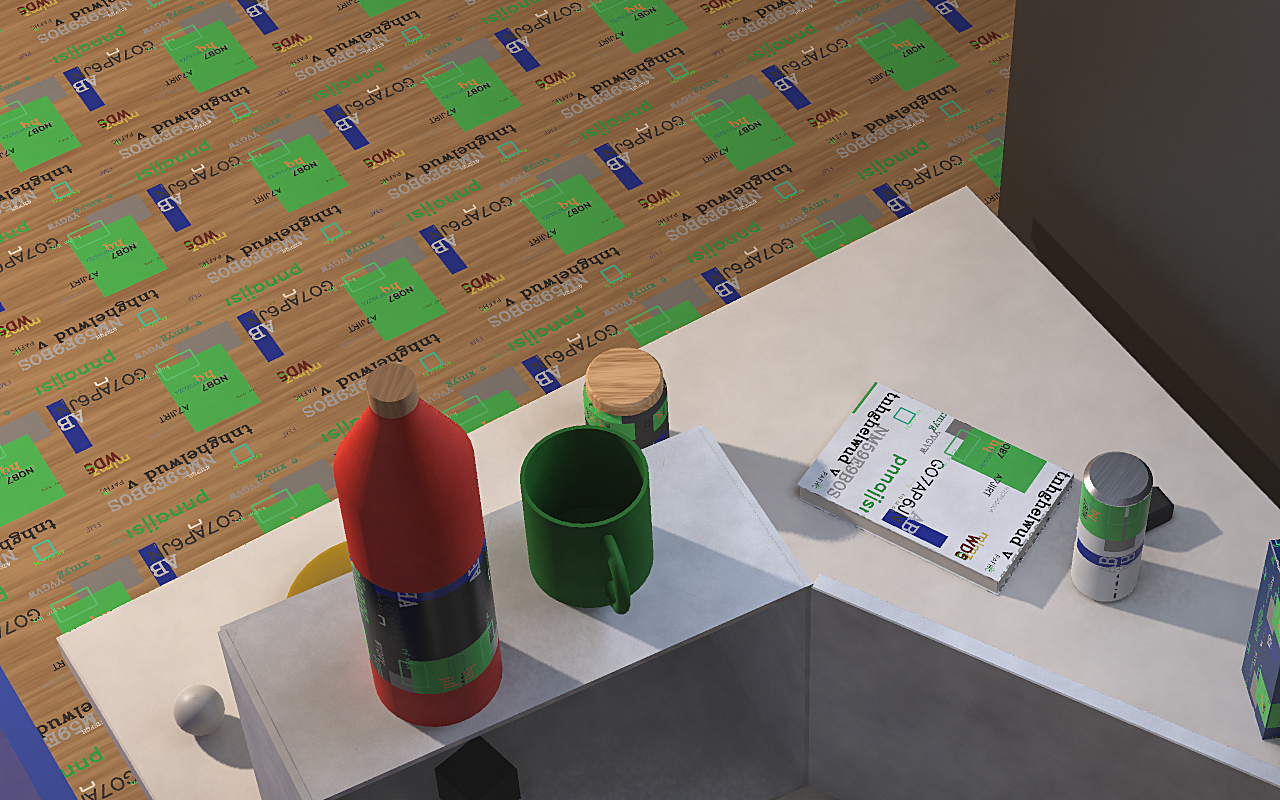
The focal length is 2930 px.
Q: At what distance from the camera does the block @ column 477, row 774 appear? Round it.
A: 219 cm
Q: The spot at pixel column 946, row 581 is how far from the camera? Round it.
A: 235 cm
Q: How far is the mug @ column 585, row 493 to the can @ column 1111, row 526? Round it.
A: 44 cm
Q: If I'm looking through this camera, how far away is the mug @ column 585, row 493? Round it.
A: 206 cm
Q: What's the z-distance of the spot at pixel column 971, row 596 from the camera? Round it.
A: 234 cm
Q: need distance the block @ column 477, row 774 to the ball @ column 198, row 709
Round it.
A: 23 cm
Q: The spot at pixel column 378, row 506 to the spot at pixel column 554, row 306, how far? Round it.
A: 170 cm
